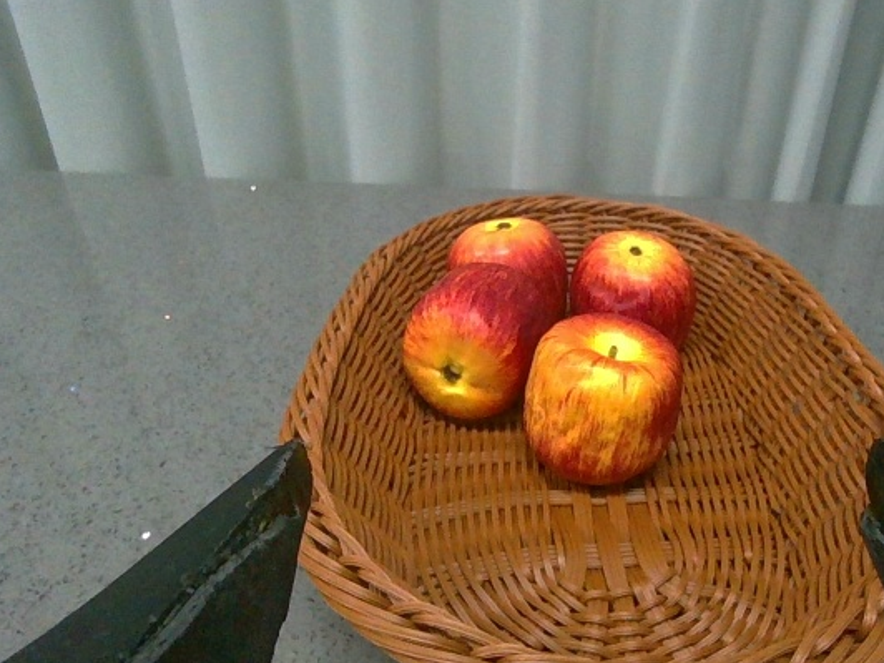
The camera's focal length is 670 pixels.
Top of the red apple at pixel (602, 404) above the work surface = 3 inches
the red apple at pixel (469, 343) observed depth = 12 inches
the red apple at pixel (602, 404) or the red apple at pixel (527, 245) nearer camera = The red apple at pixel (602, 404)
